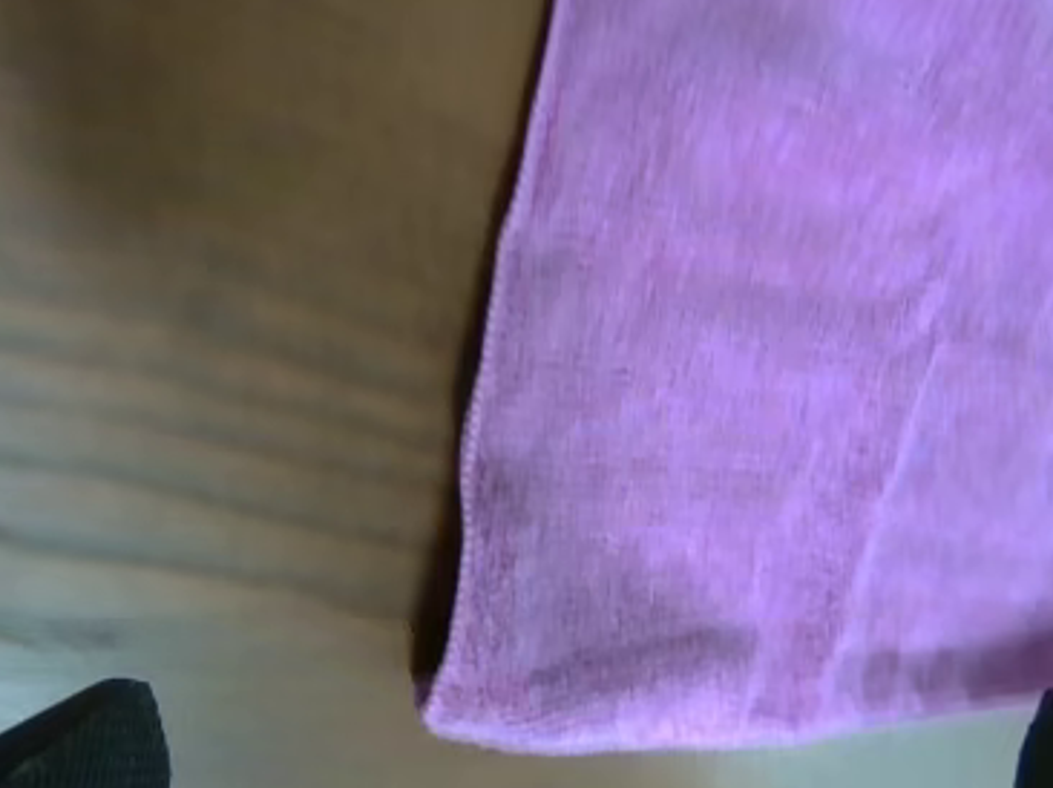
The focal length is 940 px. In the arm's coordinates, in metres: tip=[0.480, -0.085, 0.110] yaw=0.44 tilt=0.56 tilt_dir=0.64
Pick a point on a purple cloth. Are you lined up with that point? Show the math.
Purple cloth: at (916, 116)
Where the gripper would land: (275, 397)
Error right in the image: about 0.174 m
Error up in the image: about 0.051 m
Image right, in the arm's axes = (cos(yaw), sin(yaw)) = (cos(0.44), sin(0.44)) = (0.905, 0.426)
Image up, in the arm's axes = (-sin(yaw), cos(yaw)) = (-0.426, 0.905)
Move = error right * image right + error up * image up = 0.174 * (0.905, 0.426) + 0.051 * (-0.426, 0.905) = (0.136, 0.120) m
New position = tip + move = (0.480, -0.085) + (0.136, 0.120) = (0.616, 0.035) m
Distance to move = sqrt(0.136^2 + 0.120^2) = 0.181 m
Lined up (within 0.02 m)? 0.181 >= 0.02, so no
